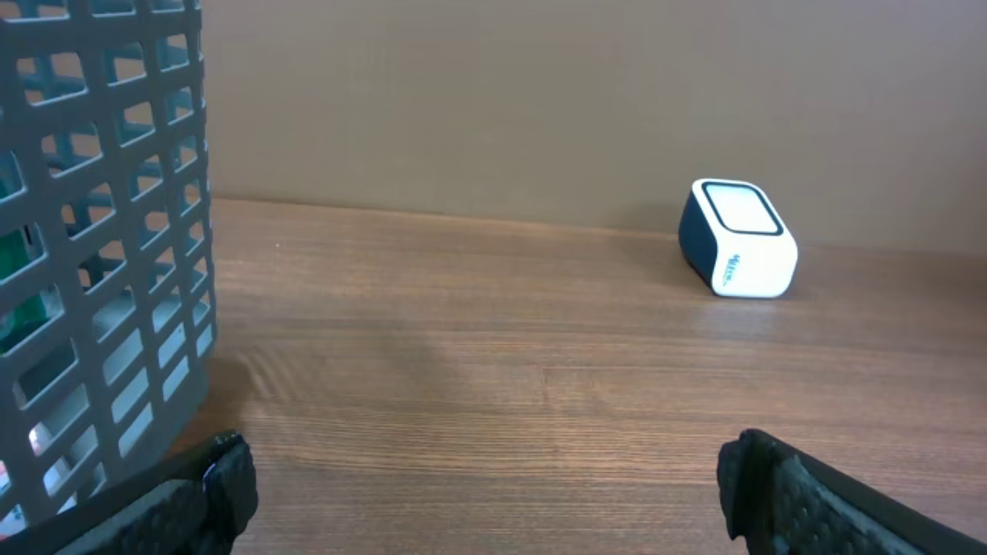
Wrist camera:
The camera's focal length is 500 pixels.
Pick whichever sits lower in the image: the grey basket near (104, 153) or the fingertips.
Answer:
the fingertips
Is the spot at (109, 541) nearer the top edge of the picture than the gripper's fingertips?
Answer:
no
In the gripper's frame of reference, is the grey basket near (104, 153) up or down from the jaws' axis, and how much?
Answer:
3.2cm up
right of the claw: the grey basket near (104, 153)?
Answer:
no
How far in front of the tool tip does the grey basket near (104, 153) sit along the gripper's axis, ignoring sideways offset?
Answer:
about 11.9cm
